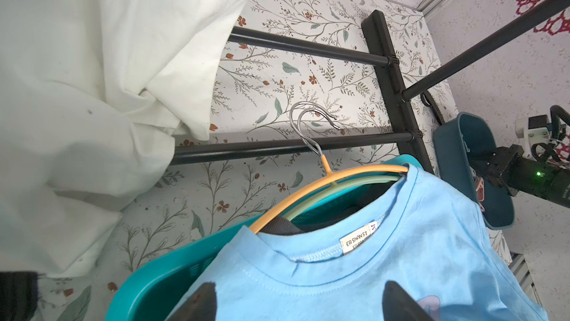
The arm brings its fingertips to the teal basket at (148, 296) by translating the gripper 9.7 cm left, 4.2 cm down and 2.8 cm forward.
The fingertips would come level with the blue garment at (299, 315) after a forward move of 3.8 cm.
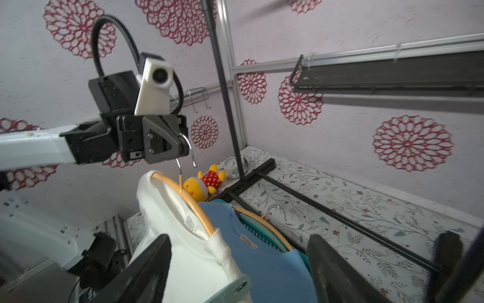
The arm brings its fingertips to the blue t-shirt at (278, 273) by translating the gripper 6.9 cm right, 24.2 cm down and 12.1 cm forward.
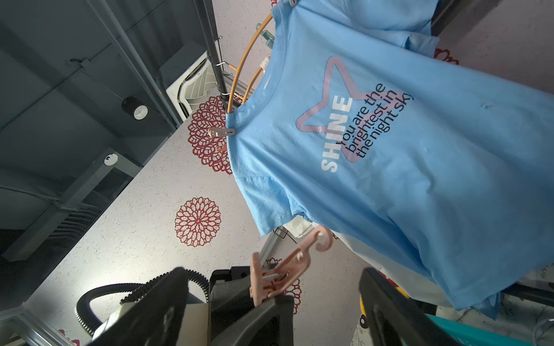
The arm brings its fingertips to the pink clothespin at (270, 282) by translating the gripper 0.4 cm left, 3.3 cm down and 2.1 cm forward.
